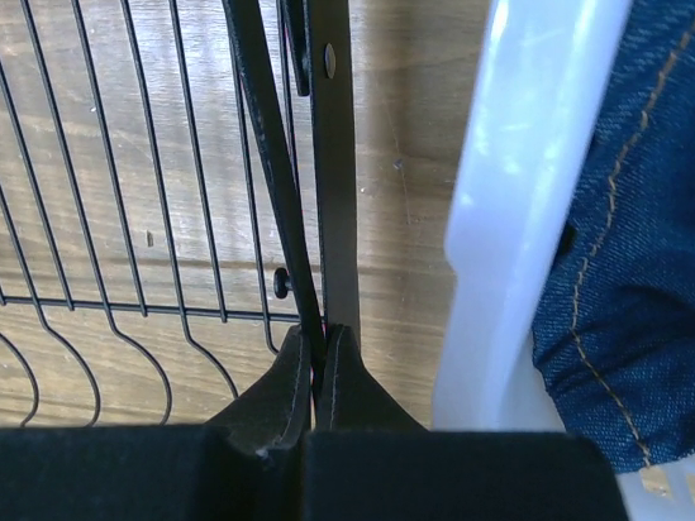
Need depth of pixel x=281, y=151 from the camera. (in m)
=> 0.109 m
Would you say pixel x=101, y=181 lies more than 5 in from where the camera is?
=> yes
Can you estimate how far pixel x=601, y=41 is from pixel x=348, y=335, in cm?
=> 8.9 cm
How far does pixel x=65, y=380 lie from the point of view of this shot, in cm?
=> 26.5 cm
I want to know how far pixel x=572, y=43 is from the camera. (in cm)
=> 6.9 cm
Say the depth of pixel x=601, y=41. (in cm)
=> 6.8 cm
